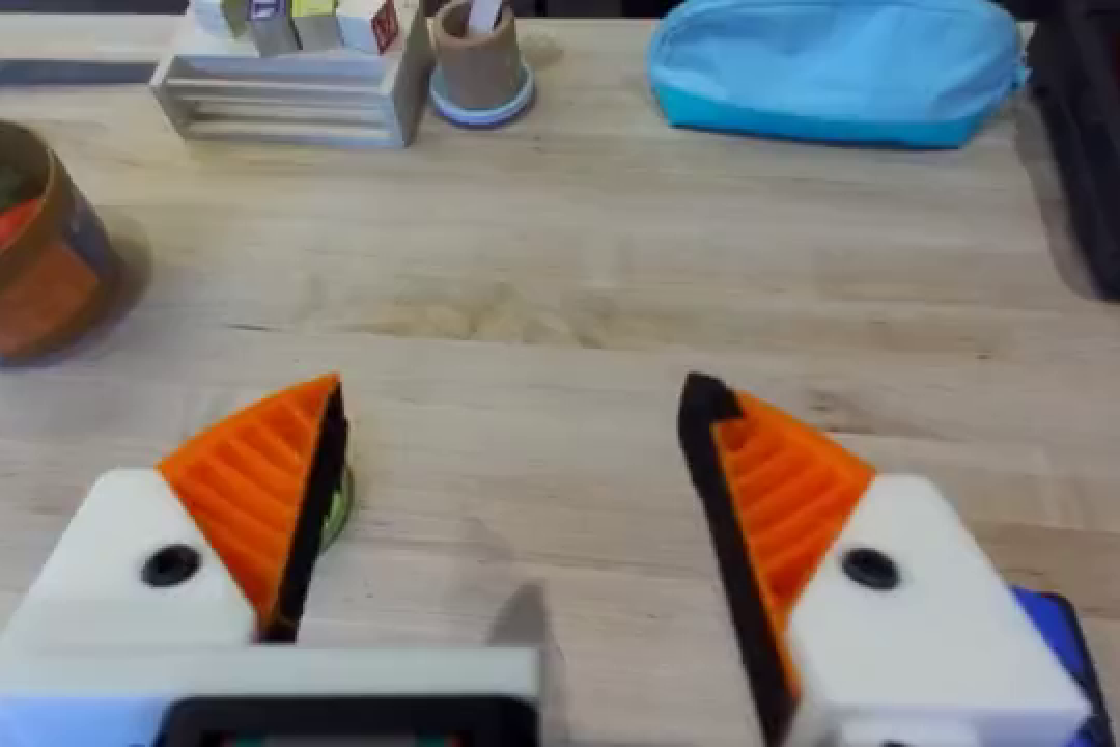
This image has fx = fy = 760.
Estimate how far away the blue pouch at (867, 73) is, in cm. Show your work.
Physical size ~ 24.0 cm
Endpoints: (650, 73), (1023, 73)
Size in pixels = 1023 - 650 = 373 px
Distance = focal length * physical size / size in pixels = 760 * 24.0 / 373 = 48.9 cm
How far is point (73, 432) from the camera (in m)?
0.474
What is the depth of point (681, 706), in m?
0.372
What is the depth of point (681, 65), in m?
0.534
